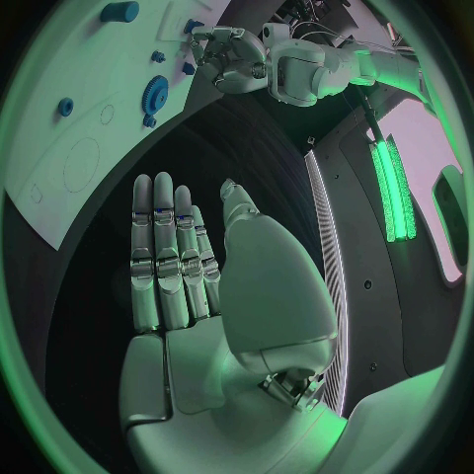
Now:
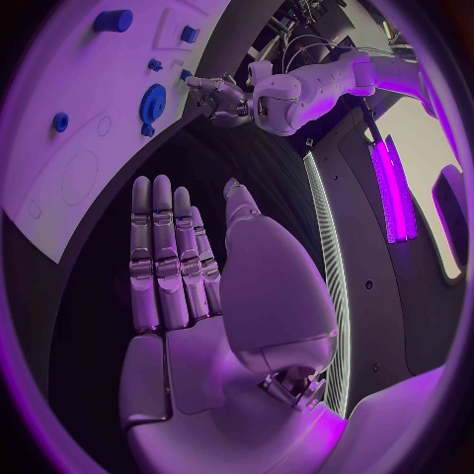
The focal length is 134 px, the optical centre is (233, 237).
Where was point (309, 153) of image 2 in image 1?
[310, 151]
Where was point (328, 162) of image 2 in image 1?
[329, 161]
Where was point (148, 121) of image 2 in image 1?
[150, 112]
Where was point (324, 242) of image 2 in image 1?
[324, 241]
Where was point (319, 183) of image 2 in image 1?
[320, 182]
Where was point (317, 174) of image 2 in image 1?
[318, 172]
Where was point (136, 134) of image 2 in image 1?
[138, 125]
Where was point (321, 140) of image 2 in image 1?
[323, 139]
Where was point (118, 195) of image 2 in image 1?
[118, 185]
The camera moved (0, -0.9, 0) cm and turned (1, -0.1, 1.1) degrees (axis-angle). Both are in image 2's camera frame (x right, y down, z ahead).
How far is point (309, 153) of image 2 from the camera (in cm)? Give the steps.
Same point in image 1: (310, 151)
Lens distortion: too large to triangulate
Estimated depth ≈ 251.8 cm
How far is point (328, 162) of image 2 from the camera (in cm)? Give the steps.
Same point in image 1: (329, 161)
Lens distortion: too large to triangulate
Estimated depth ≈ 191.6 cm
